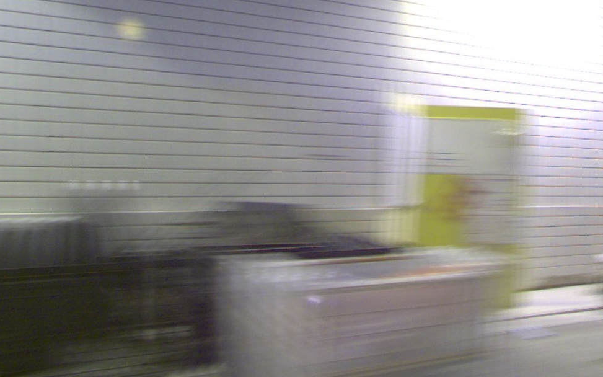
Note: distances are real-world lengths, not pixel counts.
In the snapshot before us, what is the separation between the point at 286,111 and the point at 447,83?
201cm

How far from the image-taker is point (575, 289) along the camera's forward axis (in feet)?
23.5

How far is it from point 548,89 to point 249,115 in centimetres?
397

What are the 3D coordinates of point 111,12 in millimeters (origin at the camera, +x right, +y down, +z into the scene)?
(-1673, -1527, 5836)

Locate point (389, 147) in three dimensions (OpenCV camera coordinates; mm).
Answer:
(814, -367, 5574)

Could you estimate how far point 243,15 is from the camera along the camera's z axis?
620 centimetres

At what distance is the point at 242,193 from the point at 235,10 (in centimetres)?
174

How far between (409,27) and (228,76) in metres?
2.14

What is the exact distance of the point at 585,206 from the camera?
770cm

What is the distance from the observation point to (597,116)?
781cm

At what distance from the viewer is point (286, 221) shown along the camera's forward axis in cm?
579

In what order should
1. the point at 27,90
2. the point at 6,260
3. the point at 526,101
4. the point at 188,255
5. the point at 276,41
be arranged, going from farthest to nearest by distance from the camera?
the point at 526,101
the point at 276,41
the point at 27,90
the point at 188,255
the point at 6,260

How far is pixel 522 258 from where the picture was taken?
7.16 metres

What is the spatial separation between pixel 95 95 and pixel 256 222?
179cm

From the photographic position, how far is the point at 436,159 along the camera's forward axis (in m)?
6.63

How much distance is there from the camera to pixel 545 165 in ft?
24.7

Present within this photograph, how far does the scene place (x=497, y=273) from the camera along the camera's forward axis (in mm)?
6600

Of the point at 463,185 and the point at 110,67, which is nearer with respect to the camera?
the point at 110,67

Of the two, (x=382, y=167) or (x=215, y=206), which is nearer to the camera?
(x=215, y=206)

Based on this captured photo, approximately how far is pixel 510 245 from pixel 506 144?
110 centimetres

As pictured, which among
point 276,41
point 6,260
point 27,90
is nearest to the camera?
point 6,260

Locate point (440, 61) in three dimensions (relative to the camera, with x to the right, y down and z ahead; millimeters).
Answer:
(1640, -1443, 6997)

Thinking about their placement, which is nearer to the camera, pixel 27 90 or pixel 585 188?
pixel 27 90
